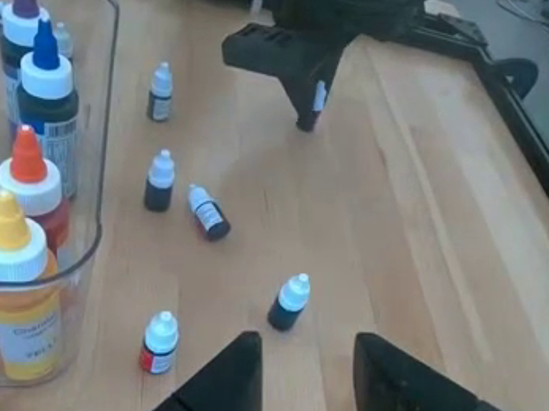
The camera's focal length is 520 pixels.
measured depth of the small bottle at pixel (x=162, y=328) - 27.2 cm.
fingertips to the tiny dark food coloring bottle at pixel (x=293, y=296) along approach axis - 19.8 cm.
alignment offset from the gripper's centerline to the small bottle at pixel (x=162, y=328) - Left 6.2 cm, then down 6.4 cm.
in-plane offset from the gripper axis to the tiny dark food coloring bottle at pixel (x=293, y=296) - Right 1.0 cm, then down 6.6 cm.
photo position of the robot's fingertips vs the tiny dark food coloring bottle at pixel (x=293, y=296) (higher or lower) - Lower.
